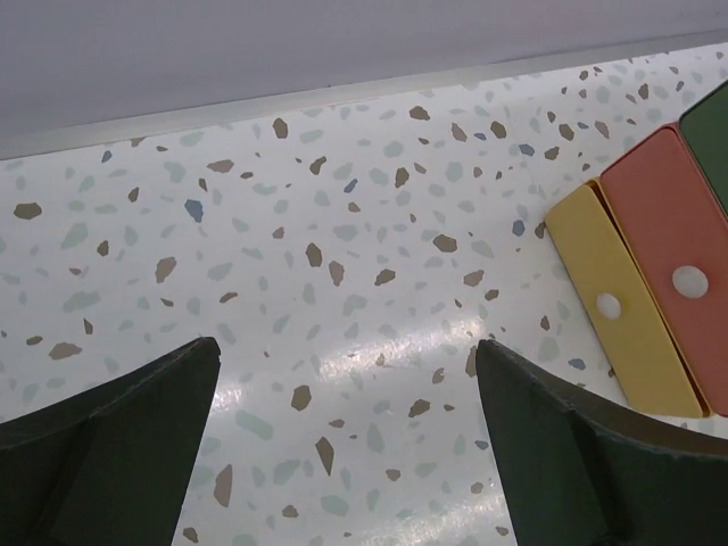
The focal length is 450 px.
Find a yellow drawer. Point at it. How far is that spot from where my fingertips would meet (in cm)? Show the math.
Where the fingertips would meet: at (346, 350), depth ≈ 14.8 cm
Yellow drawer: at (618, 302), depth ≈ 33.6 cm
Forward = object depth - fingertip depth = 33.6 - 14.8 = 18.8 cm
Right of the fingertips ≈ 19.7 cm
Down from the fingertips ≈ -0.5 cm
Distance = √(forward² + right² + down²) = √(18.8² + 19.7² + (-0.5)²) = 27.2 cm
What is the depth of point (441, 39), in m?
0.41
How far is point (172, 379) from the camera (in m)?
0.11
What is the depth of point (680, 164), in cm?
25.9
